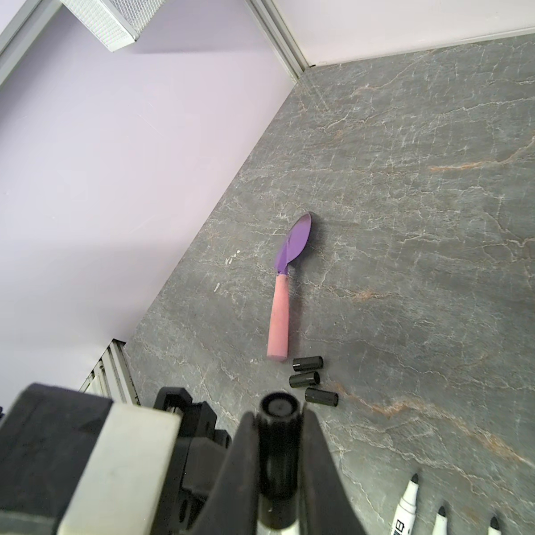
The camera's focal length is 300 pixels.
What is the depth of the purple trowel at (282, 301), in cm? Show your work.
Physical span ≈ 18.8 cm
Edge pixels: (272, 359), (297, 220)
Span in the image = √((297 − 272)² + (359 − 220)²) = 141 px
Distance from the camera = focal length × physical span ÷ span in the image = 300 × 18.8 ÷ 141 = 40.0 cm
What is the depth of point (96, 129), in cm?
51.6
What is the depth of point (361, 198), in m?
0.409
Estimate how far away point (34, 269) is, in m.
0.529
